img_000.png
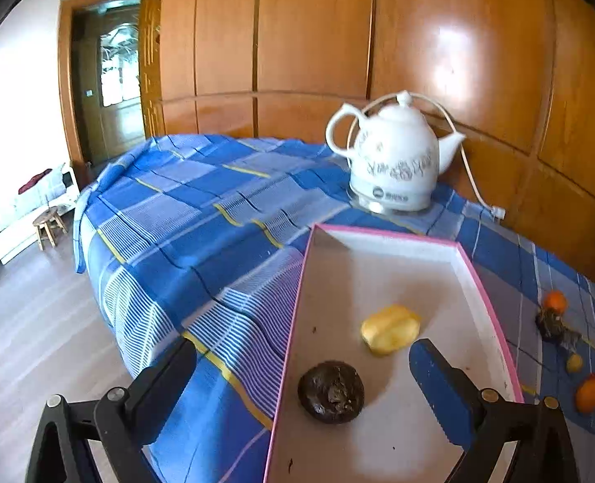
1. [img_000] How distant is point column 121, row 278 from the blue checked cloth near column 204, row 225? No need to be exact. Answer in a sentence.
Measured point to point, the blue checked cloth near column 204, row 225 and point column 121, row 278 are 0.13 m apart.
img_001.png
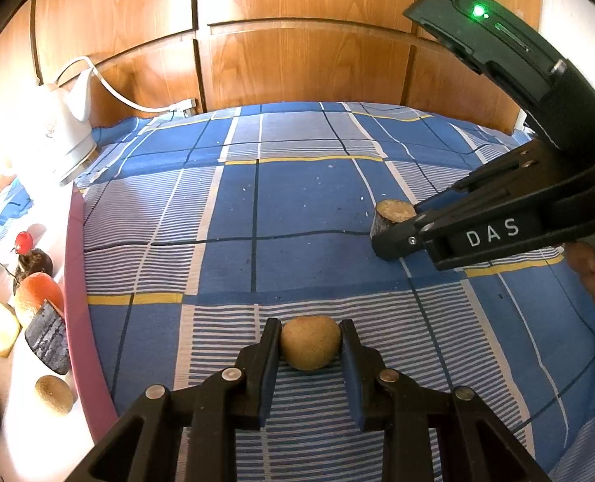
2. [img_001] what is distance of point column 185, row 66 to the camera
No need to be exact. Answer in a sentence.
In camera coordinates, point column 185, row 66 has a depth of 0.34 m.
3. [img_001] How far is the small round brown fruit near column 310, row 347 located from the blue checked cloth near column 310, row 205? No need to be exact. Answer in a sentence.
A straight line from the small round brown fruit near column 310, row 347 to the blue checked cloth near column 310, row 205 would be 0.12 m long.
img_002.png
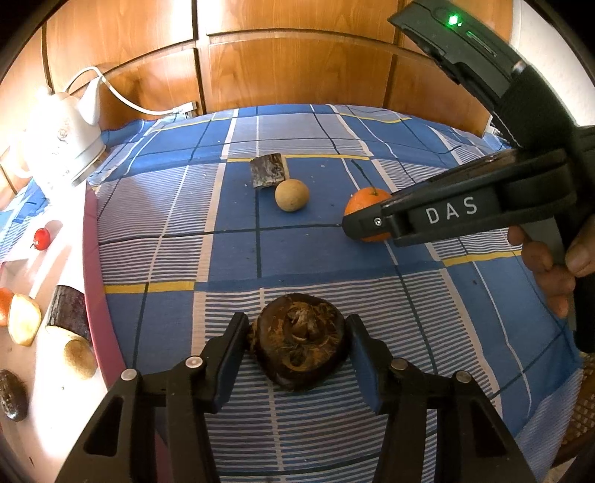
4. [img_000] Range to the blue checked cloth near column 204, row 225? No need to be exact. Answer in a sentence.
The image puts the blue checked cloth near column 204, row 225 at a depth of 0.33 m.
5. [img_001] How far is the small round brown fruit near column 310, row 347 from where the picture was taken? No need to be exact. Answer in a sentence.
Seen from the camera, the small round brown fruit near column 310, row 347 lies at a depth of 0.10 m.
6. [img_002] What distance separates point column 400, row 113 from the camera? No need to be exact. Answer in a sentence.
Relative to the camera, point column 400, row 113 sits at a depth of 0.42 m.
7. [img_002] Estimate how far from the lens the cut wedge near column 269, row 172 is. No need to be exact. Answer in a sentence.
The camera sees the cut wedge near column 269, row 172 at a depth of 0.17 m.
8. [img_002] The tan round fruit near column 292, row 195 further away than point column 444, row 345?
Yes
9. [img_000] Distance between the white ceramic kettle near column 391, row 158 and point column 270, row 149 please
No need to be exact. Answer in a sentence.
The estimated distance from point column 270, row 149 to the white ceramic kettle near column 391, row 158 is 0.41 m.
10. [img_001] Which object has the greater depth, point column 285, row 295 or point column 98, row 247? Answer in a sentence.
Of point column 285, row 295 and point column 98, row 247, the one with the larger depth is point column 98, row 247.
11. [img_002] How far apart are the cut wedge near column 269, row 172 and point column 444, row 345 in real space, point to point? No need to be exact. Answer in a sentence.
In the real scene, the cut wedge near column 269, row 172 and point column 444, row 345 are separated by 0.18 m, point to point.
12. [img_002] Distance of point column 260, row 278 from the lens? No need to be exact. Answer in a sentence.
Point column 260, row 278 lies at roughly 0.14 m from the camera.
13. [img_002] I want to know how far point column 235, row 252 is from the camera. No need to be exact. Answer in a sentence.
The camera sees point column 235, row 252 at a depth of 0.15 m.
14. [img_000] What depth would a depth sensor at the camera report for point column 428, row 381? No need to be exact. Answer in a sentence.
The distance between the lens and point column 428, row 381 is 0.08 m.
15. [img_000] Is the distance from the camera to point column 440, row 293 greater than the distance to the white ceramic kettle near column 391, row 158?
No
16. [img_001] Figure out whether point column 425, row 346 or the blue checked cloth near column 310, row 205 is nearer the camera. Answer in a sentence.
Out of the blue checked cloth near column 310, row 205 and point column 425, row 346, closest to the camera is point column 425, row 346.
